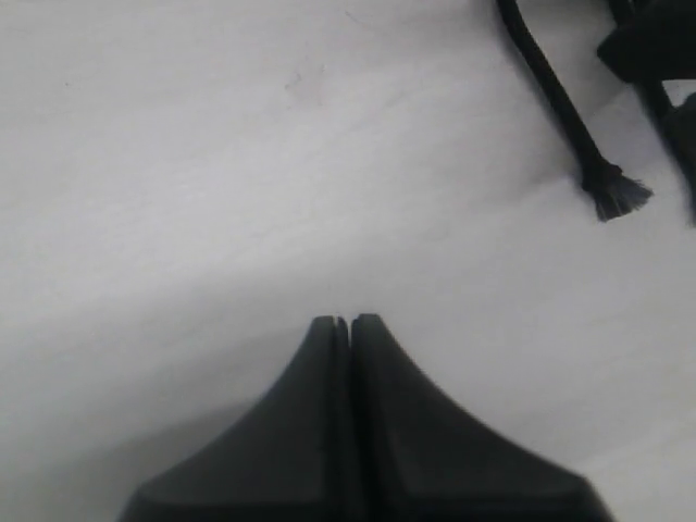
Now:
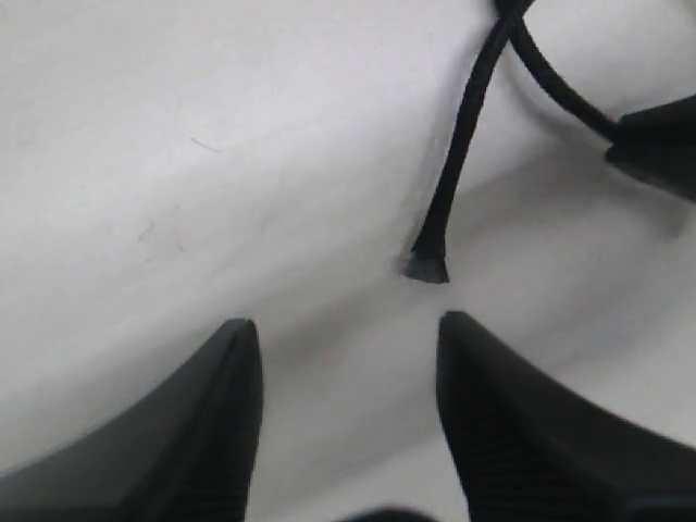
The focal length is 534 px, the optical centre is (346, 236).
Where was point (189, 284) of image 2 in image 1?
[327, 138]
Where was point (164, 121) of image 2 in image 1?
out of view
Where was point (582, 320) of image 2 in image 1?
[671, 246]
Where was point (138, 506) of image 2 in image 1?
on the gripper
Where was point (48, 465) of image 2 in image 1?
on the gripper
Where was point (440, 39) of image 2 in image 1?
out of view
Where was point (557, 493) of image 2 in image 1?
on the gripper
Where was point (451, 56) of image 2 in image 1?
out of view
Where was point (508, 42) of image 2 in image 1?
out of view
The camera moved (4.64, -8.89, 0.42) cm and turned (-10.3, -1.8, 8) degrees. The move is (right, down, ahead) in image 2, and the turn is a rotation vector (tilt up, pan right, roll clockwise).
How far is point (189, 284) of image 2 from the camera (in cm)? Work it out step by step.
In image 1: (327, 138)
Lens distortion: small
With the camera's turn undone = (327, 138) rotated by (10.3, 1.8, -8) degrees = (322, 37)
Shift in y = 37 - 284 = -247 px
Pixels from centre = 37 - 236 = -199 px
Depth = (focal length × move down - pixels from centre × move ahead) / shift = (534 × (-8.89) - (-199) × 0.42) / (-247) = (-4747.26 - (-83.58)) / (-247) = -4663.68 / (-247) = 18.9 cm
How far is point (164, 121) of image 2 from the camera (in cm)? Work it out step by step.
In image 1: out of view, so can't triangulate
Depth by eye ≈ 18.3 cm
